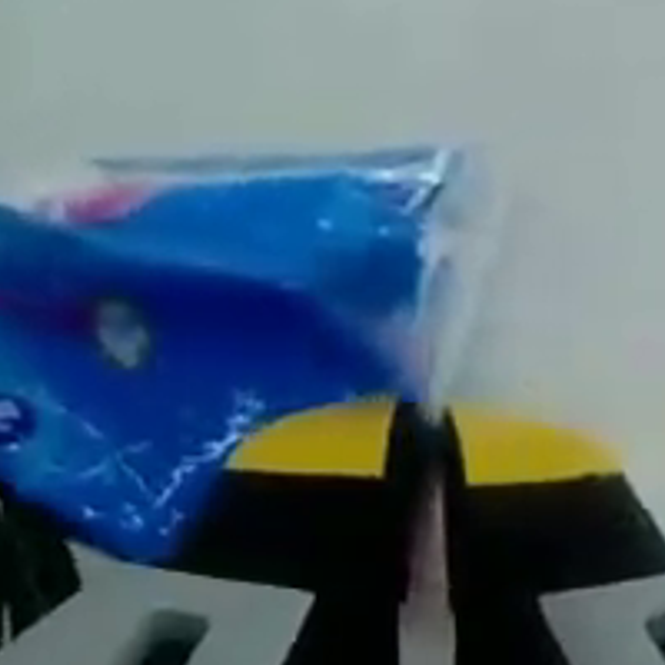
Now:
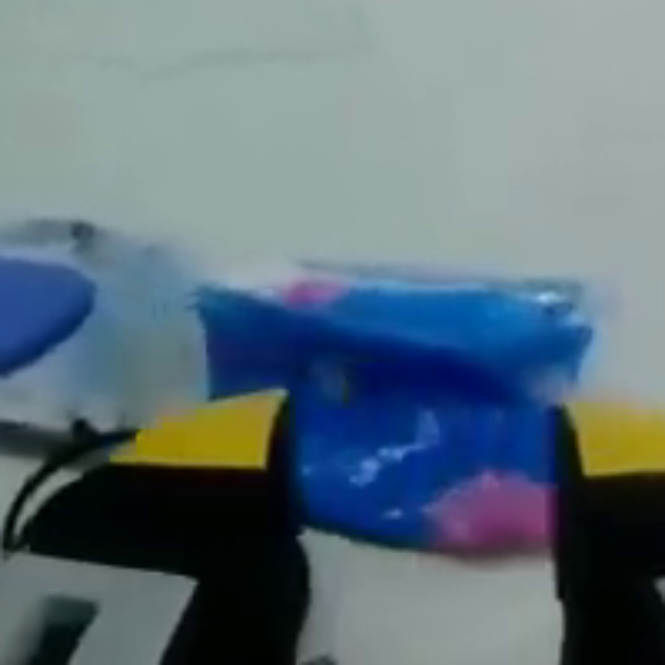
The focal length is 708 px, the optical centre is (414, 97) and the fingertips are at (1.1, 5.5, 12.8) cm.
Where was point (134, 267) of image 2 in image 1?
out of view
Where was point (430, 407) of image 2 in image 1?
[244, 360]
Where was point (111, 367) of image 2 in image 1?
out of view
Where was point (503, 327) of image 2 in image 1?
[330, 240]
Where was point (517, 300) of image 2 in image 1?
[352, 196]
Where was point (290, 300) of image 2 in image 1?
[77, 217]
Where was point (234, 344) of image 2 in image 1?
[7, 282]
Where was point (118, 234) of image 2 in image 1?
out of view
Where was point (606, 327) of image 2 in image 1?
[483, 214]
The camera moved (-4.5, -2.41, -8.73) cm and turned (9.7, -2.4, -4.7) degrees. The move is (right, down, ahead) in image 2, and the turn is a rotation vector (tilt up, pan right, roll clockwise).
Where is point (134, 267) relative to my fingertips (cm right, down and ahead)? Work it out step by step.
Match in image 1: out of view, so can't triangulate
Estimated depth ≈ 30.2 cm
Right of the camera ≈ -12.9 cm
Down from the camera ≈ 7.9 cm
Offset = (right, down, depth) - fingertips = (-12.9, 7.9, 30.2) - (1.1, 5.5, 12.8) = (-14.0, 2.4, 17.4) cm
Between the fingers? no
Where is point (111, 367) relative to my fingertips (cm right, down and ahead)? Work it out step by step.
Match in image 1: out of view, so can't triangulate
Estimated depth ≈ 25.1 cm
Right of the camera ≈ -12.2 cm
Down from the camera ≈ 10.9 cm
Offset = (right, down, depth) - fingertips = (-12.2, 10.9, 25.1) - (1.1, 5.5, 12.8) = (-13.3, 5.4, 12.3) cm
Between the fingers? no
